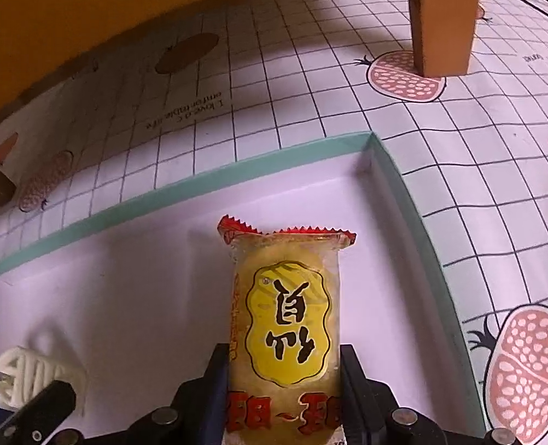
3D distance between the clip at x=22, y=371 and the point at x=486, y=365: 22.8cm
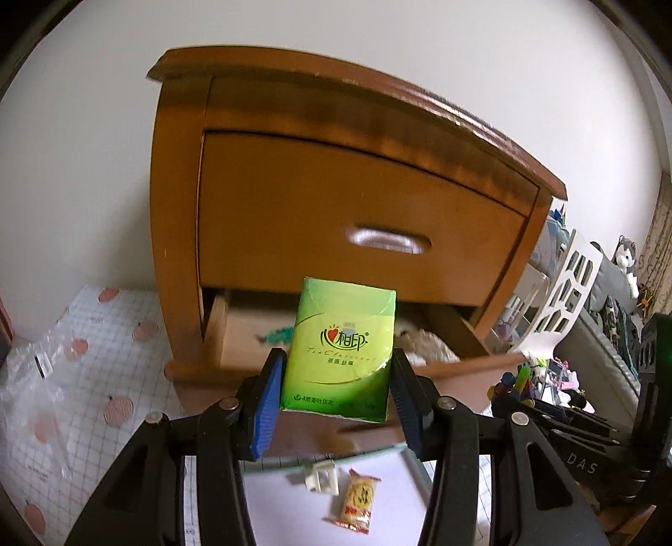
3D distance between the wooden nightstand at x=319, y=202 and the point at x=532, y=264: 77.7cm
